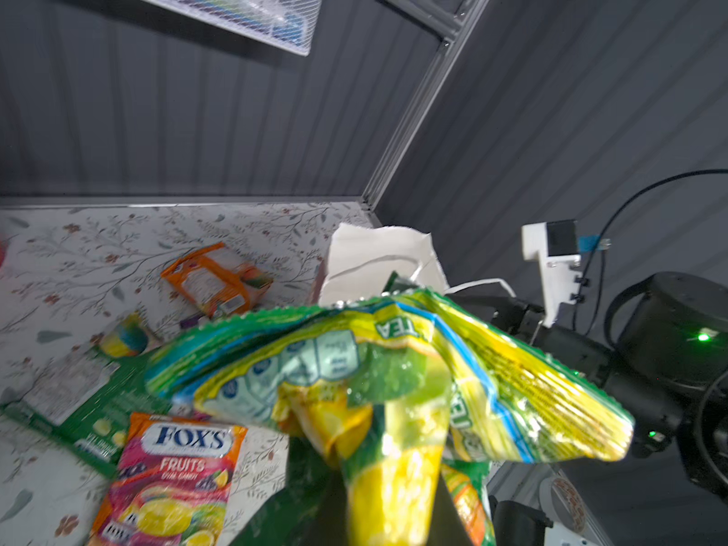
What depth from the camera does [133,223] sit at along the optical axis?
1.861 ft

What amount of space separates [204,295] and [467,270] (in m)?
0.57

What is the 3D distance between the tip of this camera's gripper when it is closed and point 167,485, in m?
0.39

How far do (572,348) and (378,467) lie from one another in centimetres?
26.2

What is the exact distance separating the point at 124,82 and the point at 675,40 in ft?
2.68

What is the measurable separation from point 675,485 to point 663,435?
19.51 inches

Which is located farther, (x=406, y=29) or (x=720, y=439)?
(x=406, y=29)

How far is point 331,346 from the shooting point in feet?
0.23

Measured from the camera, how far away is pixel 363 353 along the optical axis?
6.8cm

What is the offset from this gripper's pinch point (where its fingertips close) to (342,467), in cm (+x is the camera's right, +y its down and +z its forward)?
(-1.0, -1.4, -3.2)

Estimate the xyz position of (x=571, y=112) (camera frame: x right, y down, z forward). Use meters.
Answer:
(0.378, -0.273, 0.531)

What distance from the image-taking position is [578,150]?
20.91 inches

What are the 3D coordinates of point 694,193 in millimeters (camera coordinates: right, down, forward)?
(497, -112, 425)

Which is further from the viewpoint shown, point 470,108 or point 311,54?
point 470,108

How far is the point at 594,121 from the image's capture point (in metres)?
0.51

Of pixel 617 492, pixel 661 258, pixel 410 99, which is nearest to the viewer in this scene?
pixel 661 258

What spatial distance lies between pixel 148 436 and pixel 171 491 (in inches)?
2.58

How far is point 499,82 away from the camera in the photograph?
2.045 ft

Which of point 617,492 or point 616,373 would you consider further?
point 617,492

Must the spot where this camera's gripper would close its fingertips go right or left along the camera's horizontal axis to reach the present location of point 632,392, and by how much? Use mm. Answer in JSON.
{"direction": "right", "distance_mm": 201}

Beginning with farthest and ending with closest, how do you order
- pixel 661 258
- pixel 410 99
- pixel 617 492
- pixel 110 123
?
pixel 410 99 > pixel 617 492 > pixel 110 123 > pixel 661 258

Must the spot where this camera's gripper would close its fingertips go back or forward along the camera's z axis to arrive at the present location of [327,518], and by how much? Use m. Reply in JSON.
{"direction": "back", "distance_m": 0.036}

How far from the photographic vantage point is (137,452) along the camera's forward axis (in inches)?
14.37

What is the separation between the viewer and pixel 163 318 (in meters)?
0.49

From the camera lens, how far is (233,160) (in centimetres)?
67.0

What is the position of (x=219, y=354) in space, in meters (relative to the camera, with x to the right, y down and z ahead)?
(-0.033, 0.018, 0.075)

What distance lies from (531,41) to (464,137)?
0.20 metres
